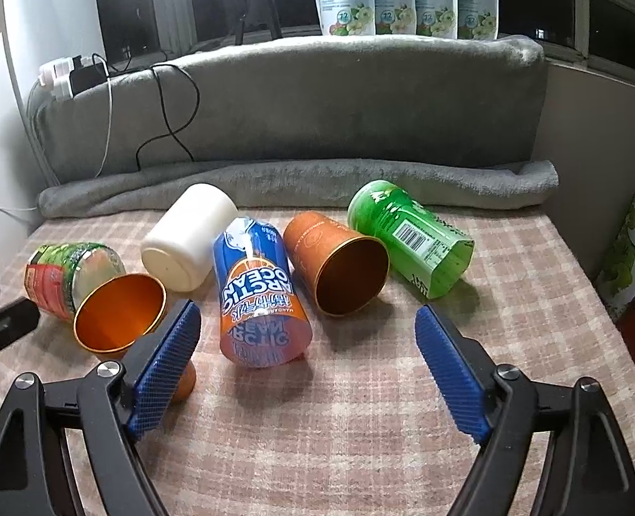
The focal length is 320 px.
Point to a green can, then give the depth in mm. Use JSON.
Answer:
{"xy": [413, 237], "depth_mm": 256}

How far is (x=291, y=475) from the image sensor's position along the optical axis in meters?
0.170

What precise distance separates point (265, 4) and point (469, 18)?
31.3cm

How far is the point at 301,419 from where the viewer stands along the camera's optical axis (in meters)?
0.201

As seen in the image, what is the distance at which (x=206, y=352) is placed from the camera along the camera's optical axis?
24.8cm

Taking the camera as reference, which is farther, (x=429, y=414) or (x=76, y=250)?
(x=76, y=250)

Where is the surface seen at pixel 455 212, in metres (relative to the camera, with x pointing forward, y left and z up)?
(0.355, -0.164, 0.050)

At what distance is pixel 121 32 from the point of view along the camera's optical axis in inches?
27.70

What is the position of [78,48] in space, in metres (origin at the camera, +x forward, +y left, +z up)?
(0.467, 0.561, 0.470)

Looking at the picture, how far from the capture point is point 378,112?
1.167ft

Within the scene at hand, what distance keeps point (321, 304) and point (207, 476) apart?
16.5 cm

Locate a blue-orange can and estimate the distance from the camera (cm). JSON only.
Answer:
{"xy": [259, 302], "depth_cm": 20.5}

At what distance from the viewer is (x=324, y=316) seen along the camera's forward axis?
0.272 metres

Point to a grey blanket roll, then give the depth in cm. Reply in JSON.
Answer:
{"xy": [293, 183], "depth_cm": 38.1}

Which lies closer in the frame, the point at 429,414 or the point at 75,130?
the point at 429,414

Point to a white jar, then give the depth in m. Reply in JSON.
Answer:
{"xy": [189, 245], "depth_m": 0.270}

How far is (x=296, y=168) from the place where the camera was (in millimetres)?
378

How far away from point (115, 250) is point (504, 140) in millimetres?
536

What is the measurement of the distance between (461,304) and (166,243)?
0.265 m

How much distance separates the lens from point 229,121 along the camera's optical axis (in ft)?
1.241

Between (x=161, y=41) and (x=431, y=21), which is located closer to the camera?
(x=431, y=21)

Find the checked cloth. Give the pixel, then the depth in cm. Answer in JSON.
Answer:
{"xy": [356, 412], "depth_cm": 20.1}
